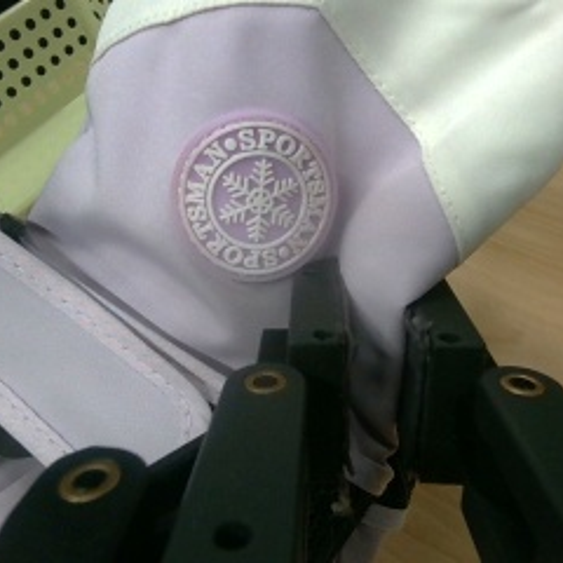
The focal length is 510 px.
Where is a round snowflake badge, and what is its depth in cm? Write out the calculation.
Location: (256, 193)
Opposite edges: (179, 199), (334, 199)
Size in the image = 334 − 179 = 155 px
Physical size ≈ 2.8 cm
Depth = focal length × physical size ÷ size in the image = 510 × 2.8 ÷ 155 = 9.2 cm
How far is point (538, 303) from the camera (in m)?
0.255
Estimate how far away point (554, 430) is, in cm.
6.2
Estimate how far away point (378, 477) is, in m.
0.095
